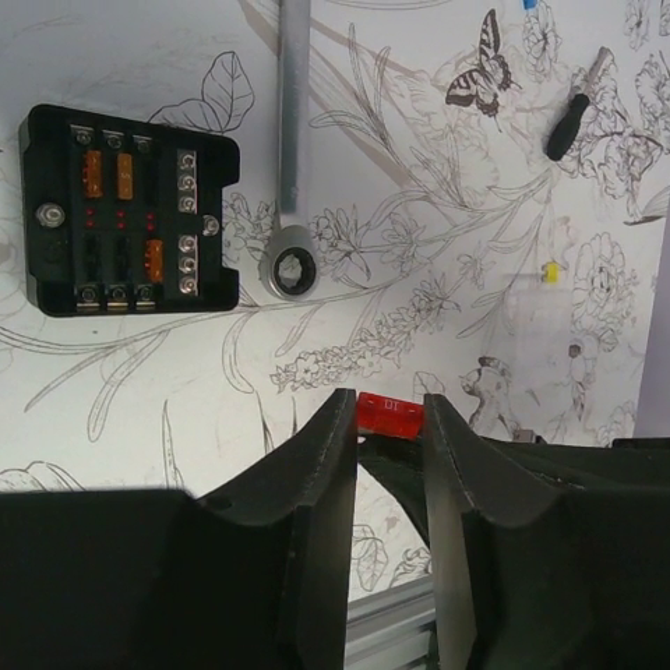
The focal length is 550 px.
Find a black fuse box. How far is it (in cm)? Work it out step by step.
Pixel: (122, 198)
Edges: (129, 120), (129, 313)
Span in pixels = 313 - 120 = 193 px
True span ~ 8.5 cm
Depth = focal length * true span / span in pixels = 550 * 8.5 / 193 = 24.2 cm
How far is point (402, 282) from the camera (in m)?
0.395
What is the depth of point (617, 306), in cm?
61.1
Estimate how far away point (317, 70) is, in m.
0.327
